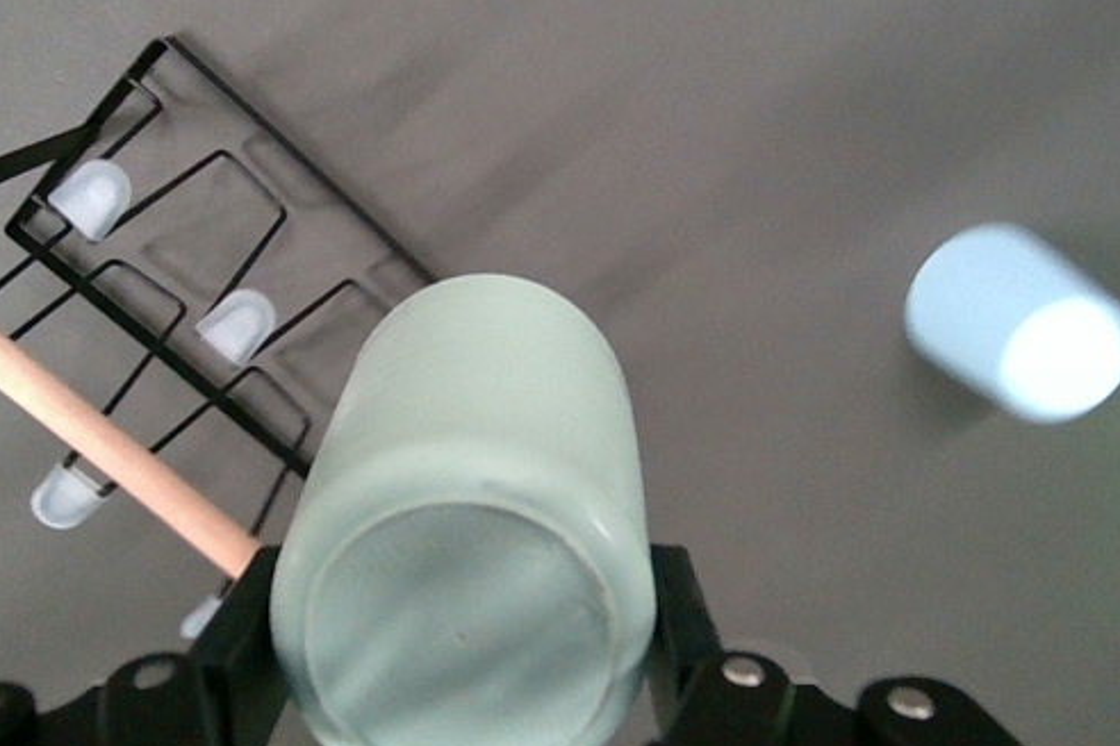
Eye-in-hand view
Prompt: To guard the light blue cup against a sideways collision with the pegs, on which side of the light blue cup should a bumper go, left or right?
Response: Left.

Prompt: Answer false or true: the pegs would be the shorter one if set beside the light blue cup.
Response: True.

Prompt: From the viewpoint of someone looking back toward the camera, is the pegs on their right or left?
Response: Right.

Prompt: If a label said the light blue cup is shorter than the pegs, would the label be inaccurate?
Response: Yes.

